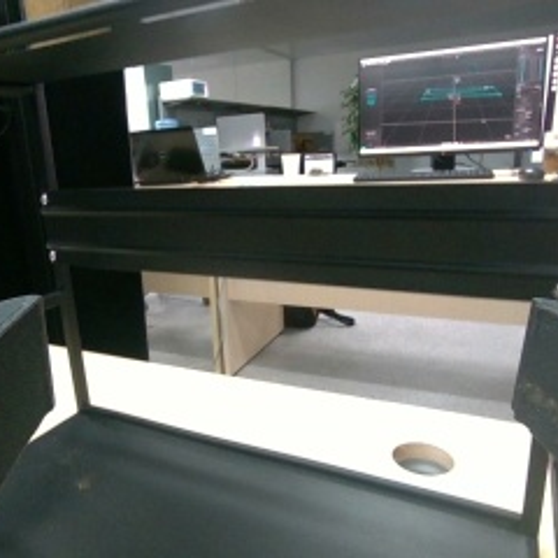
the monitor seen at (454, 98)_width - 0.37 m
